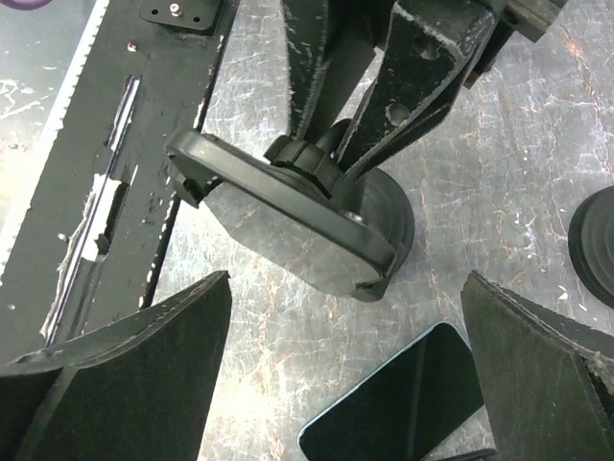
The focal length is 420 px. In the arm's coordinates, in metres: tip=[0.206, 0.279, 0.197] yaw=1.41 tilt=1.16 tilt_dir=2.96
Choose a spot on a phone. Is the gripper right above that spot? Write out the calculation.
Phone: at (402, 410)
Spot straight below the gripper: (346, 278)
Gap right in the image ≈ 0.053 m
Gap up in the image ≈ -0.068 m
Image right, in the arm's axes = (cos(yaw), sin(yaw)) = (cos(1.41), sin(1.41)) = (0.160, 0.987)
Image up, in the arm's axes = (-sin(yaw), cos(yaw)) = (-0.987, 0.160)
Move = gap right × image right + gap up × image up = 0.053 × (0.160, 0.987) + (-0.068) × (-0.987, 0.160) = (0.076, 0.041) m
New position = tip + move = (0.206, 0.279) + (0.076, 0.041) = (0.282, 0.320) m
Distance to move = √(0.076² + 0.041²) = 0.086 m
Lined up (within 0.02 m)? 0.086 ≥ 0.02, so no
